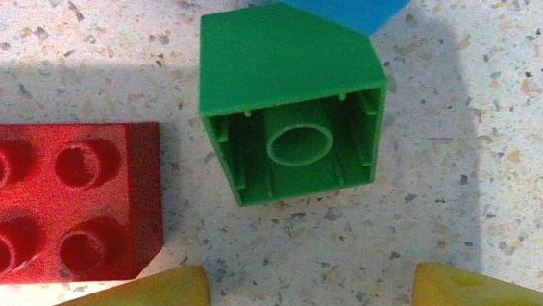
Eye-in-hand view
> After turning the printed photo 360 degrees, which side of the green lego at (294, 83) is the red lego at (78, 217) on, right or left?
[a] right
[b] left
[b] left
> After a left-right mirror of this image, would the red lego at (78, 217) sit in the left or right half?
[a] right
[b] left
[a] right
